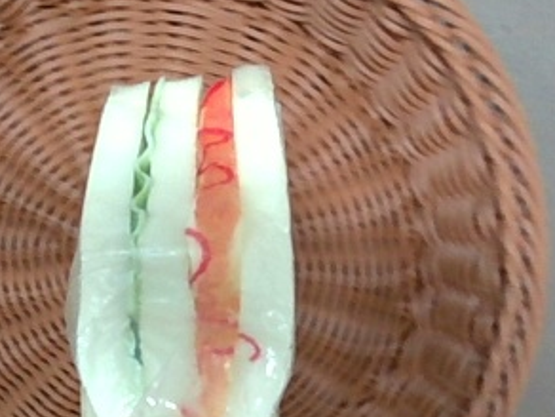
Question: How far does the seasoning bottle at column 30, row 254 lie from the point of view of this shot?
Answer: no seasoning bottle in view

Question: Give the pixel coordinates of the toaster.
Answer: not visible

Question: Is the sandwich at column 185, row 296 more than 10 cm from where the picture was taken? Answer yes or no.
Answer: yes

